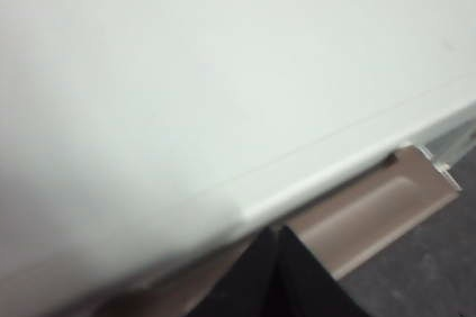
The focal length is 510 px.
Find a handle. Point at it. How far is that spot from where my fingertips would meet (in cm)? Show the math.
Where the fingertips would meet: at (281, 240), depth ≈ 12.3 cm
Handle: at (382, 213), depth ≈ 18.2 cm
Ahead = object depth − fingertip depth = 18.2 − 12.3 = 5.9 cm
Right of the fingertips ≈ 3.6 cm
Down from the fingertips ≈ 0.5 cm
Total distance = √(ahead² + right² + down²) = √(5.9² + 3.6² + 0.5²) = 6.9 cm
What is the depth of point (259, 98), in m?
0.183
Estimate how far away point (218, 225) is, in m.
0.149
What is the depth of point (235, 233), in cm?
15.4
